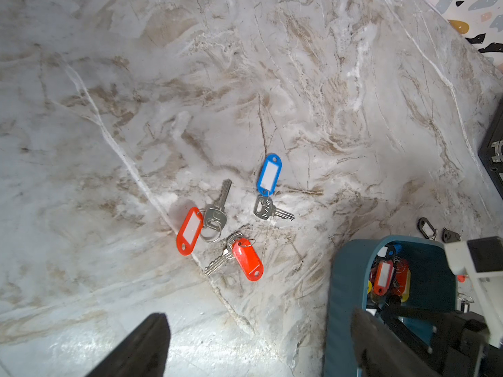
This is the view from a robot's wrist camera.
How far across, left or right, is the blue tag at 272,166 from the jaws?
Right: 1.3 centimeters

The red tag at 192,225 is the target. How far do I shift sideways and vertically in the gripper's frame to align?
Left: 6.4 centimeters; down: 3.5 centimeters

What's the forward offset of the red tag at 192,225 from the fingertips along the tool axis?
About 11.7 centimeters

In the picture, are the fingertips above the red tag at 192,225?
No

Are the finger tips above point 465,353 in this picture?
Yes

